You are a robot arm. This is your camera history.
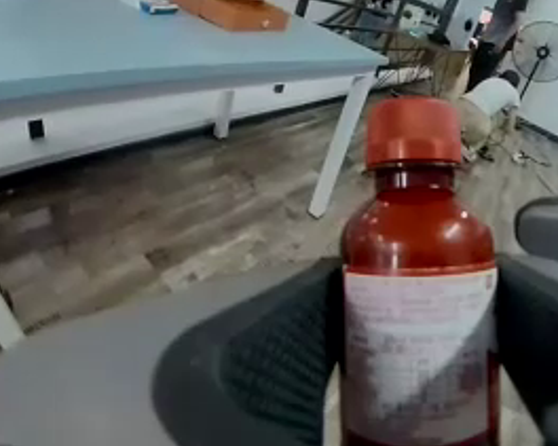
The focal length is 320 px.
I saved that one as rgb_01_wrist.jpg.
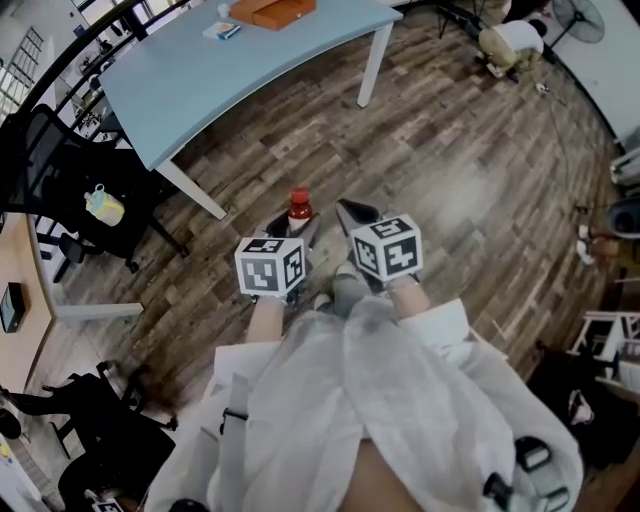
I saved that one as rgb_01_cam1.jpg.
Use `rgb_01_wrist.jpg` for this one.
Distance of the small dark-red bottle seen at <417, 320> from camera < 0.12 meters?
yes
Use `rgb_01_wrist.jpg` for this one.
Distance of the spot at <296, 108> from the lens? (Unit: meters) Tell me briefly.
Looks like 2.15 meters.
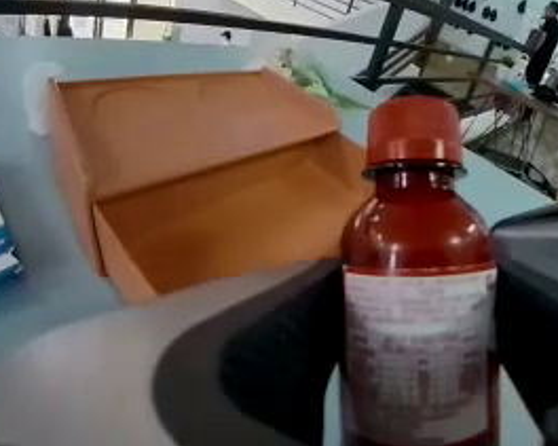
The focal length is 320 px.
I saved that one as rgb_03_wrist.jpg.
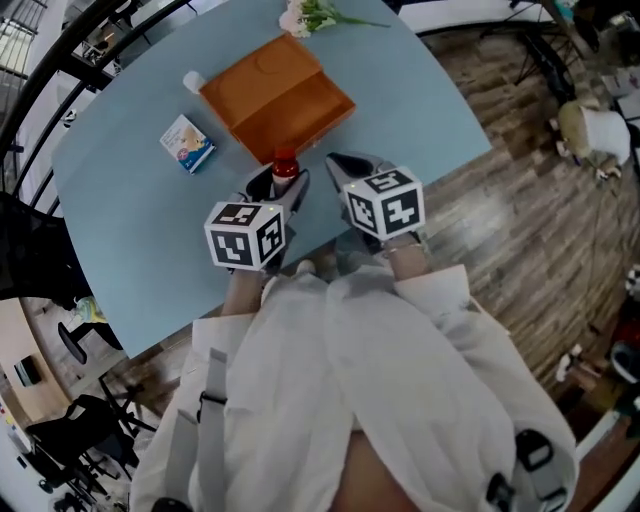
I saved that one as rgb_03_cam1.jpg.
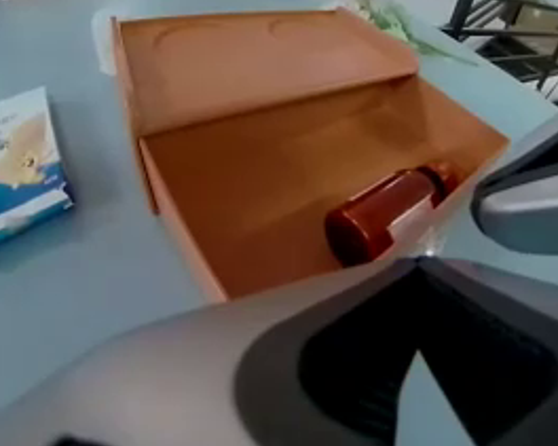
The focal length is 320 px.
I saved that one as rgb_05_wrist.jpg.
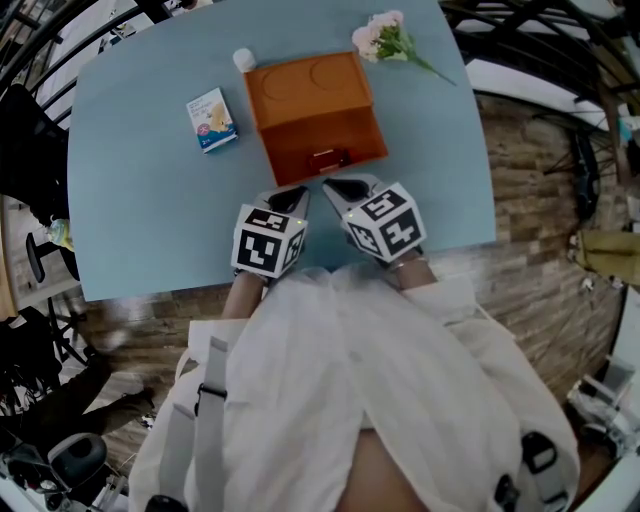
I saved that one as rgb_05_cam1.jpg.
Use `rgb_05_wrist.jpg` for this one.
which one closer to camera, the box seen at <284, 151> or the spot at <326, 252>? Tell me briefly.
The spot at <326, 252> sits closer.
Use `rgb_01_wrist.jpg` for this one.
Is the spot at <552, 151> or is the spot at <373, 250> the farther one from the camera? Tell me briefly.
The spot at <552, 151>, it's more distant.
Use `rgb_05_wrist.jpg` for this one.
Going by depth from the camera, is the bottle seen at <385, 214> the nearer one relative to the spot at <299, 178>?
yes
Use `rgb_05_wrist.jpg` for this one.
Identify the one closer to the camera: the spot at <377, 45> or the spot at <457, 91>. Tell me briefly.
Should be the spot at <377, 45>.
